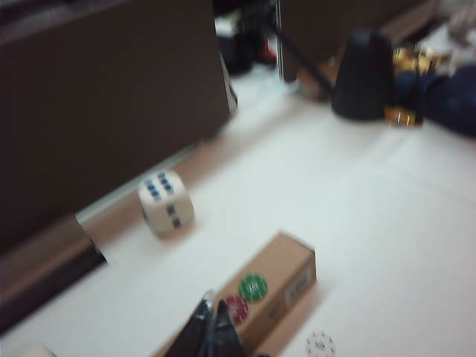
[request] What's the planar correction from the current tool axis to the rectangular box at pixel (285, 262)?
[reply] right: 6.4 centimeters / down: 25.4 centimeters
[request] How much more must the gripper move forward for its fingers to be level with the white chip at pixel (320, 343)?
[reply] ~22.7 centimeters
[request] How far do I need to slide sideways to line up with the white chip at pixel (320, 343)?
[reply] right: 10.8 centimeters
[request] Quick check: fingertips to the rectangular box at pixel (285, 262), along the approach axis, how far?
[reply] ~29.6 centimeters
